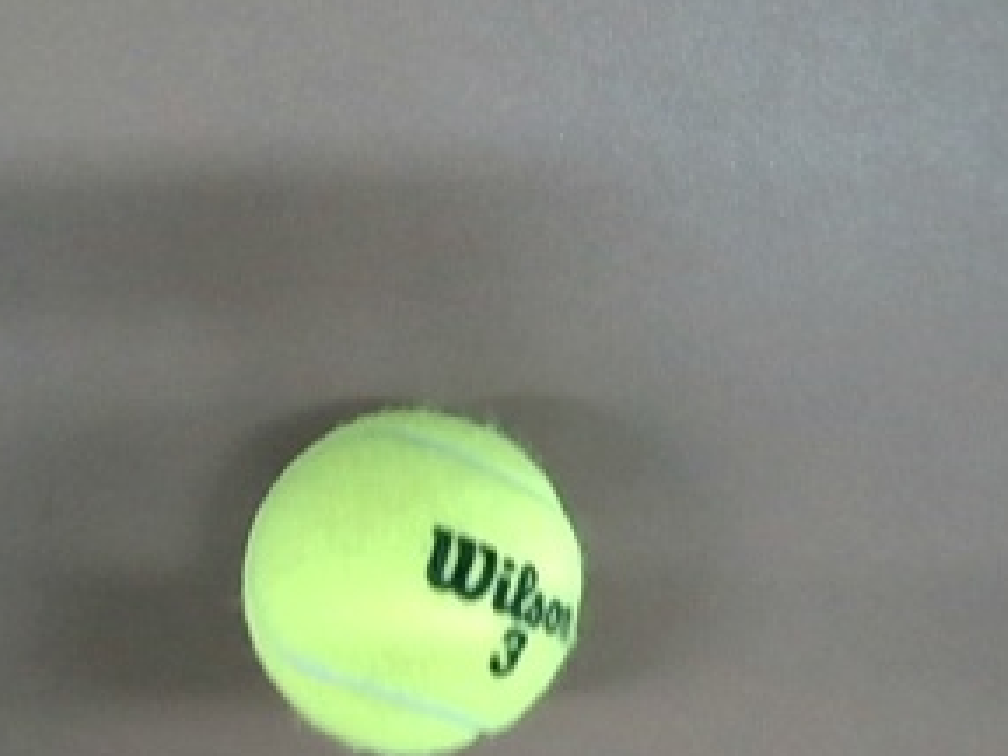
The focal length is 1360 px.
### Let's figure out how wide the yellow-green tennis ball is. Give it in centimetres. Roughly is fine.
A grasp on the yellow-green tennis ball requires a jaw opening of about 7 cm.

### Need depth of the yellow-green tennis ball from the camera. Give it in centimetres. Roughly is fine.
As far as I can tell, the yellow-green tennis ball is 25 cm from the camera.

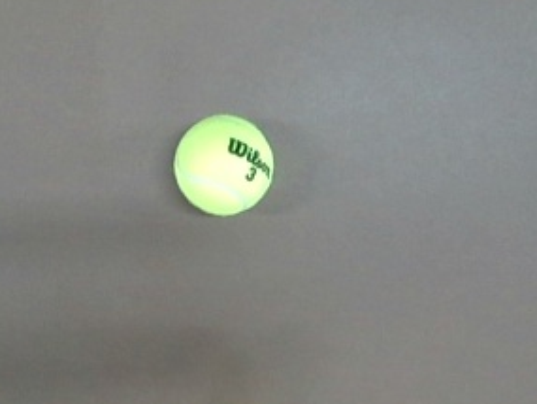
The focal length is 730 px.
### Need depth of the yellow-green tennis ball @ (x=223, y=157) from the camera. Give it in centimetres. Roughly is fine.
As far as I can tell, the yellow-green tennis ball @ (x=223, y=157) is 47 cm from the camera.

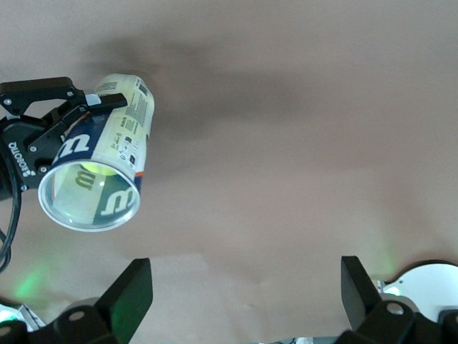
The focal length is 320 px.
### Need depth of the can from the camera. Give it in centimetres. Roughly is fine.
As far as I can tell, the can is 33 cm from the camera.

